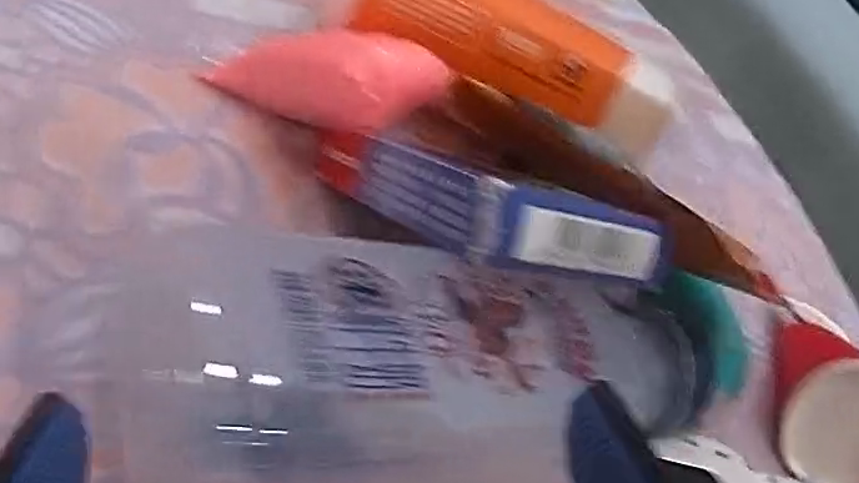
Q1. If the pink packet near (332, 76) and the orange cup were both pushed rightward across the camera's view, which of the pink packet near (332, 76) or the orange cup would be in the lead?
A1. the orange cup

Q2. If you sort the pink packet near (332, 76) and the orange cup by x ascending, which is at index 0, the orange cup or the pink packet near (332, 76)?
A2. the pink packet

